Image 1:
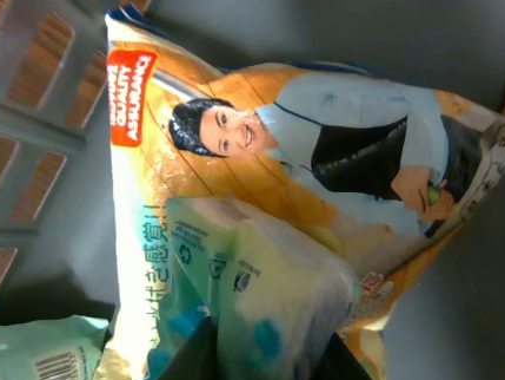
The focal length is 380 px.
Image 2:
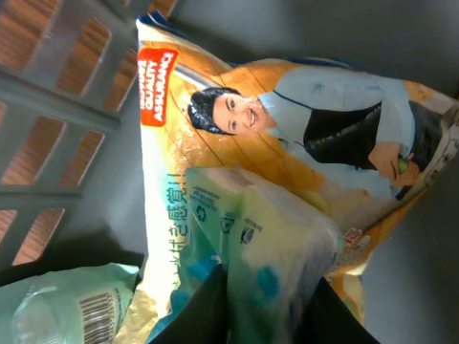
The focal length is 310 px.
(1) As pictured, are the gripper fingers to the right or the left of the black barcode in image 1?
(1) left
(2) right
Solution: 2
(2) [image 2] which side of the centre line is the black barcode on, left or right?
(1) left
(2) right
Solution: 1
